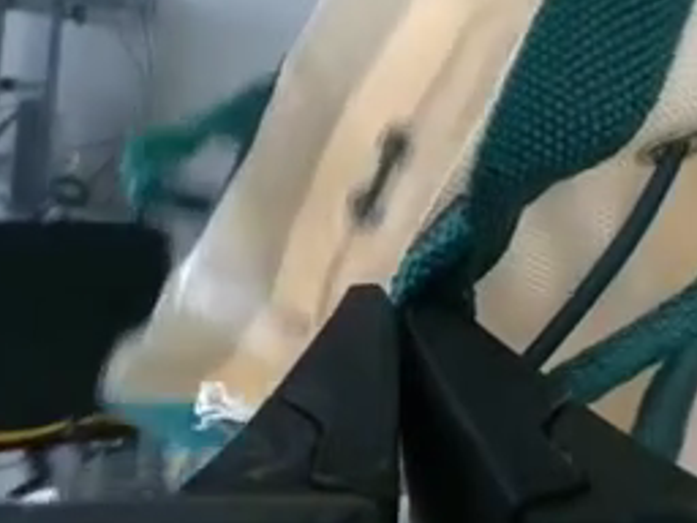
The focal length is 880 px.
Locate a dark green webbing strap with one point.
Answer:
(594,55)

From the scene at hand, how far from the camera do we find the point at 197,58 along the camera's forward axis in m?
2.46

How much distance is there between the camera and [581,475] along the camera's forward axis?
65mm

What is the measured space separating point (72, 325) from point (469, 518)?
7.952 ft

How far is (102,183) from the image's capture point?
113.65 inches

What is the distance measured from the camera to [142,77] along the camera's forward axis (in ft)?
8.81

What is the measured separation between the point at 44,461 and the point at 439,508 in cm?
295.8

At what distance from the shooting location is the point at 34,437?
229.7cm

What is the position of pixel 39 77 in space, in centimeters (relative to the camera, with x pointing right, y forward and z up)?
(-106.0, 293.9, 63.0)

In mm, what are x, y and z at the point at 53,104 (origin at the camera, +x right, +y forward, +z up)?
(-1032, 3005, 547)

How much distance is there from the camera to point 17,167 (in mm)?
2844

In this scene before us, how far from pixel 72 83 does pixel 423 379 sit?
3218 millimetres

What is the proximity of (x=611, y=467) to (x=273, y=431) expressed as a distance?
0.03 m

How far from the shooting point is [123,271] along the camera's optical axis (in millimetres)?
2471

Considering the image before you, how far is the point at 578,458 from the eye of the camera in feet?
0.22
